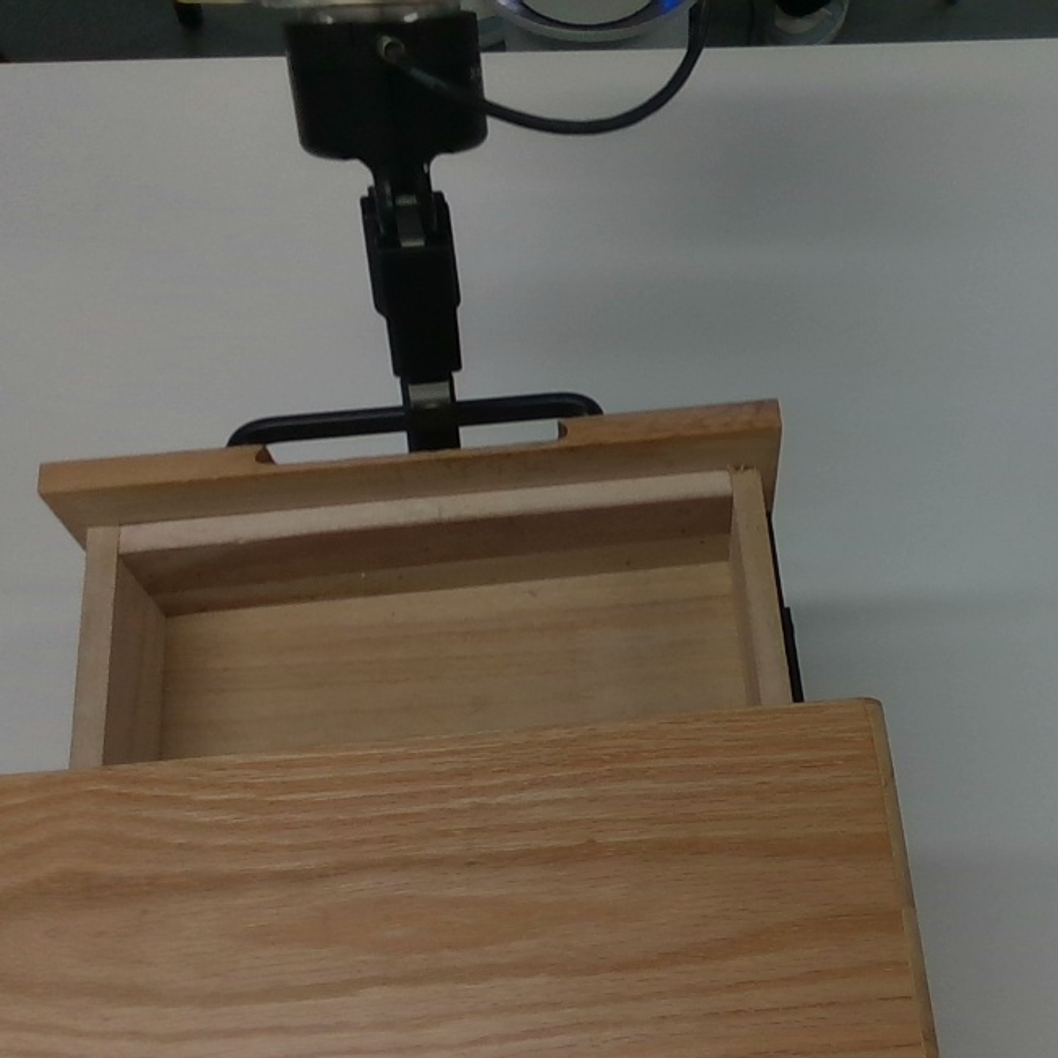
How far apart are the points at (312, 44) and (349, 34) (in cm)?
1.7
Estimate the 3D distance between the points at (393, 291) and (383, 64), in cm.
8.3
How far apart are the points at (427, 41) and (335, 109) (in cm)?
4.4
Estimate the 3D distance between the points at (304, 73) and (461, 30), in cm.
6.2
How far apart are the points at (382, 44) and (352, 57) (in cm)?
6.4
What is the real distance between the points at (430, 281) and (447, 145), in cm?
5.6
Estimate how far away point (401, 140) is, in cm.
55.0
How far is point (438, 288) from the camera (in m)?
0.55
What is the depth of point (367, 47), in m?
0.54
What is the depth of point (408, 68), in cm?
54.2
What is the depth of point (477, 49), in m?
0.57
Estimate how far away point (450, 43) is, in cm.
54.9
